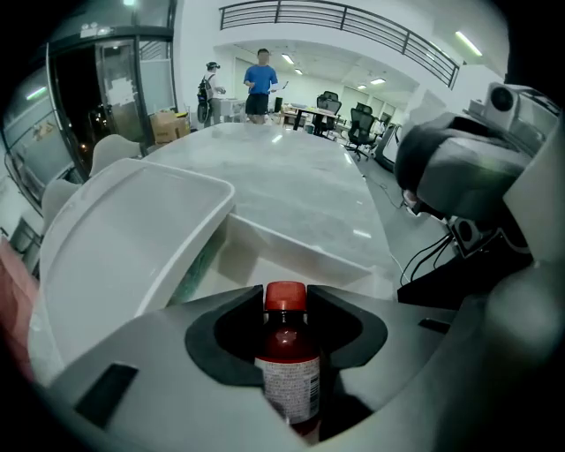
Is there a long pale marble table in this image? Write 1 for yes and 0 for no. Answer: 1
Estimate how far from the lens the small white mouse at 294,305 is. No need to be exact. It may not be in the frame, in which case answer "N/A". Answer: N/A
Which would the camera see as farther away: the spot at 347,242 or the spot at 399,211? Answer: the spot at 399,211
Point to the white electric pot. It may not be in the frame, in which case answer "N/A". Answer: N/A
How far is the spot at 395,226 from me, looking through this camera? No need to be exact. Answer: 1.5 m
